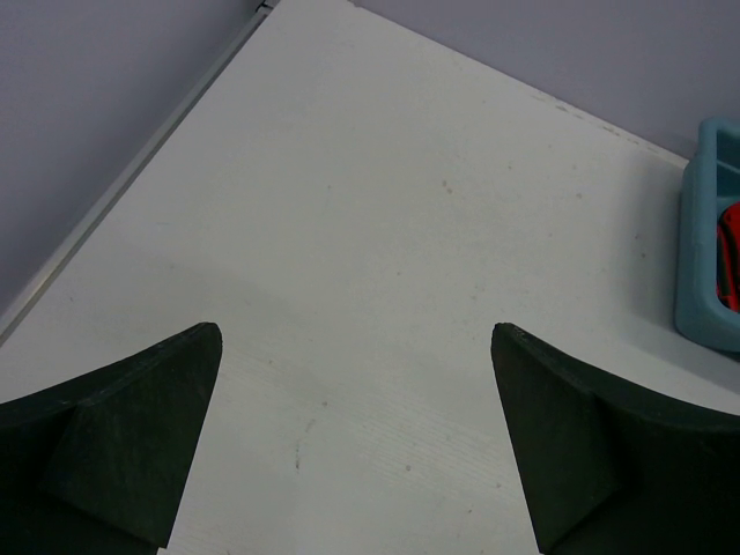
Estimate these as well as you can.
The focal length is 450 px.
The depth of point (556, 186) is 57.2 cm.
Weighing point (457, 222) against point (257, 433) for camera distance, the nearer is point (257, 433).
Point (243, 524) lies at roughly 34.9 cm from the camera.
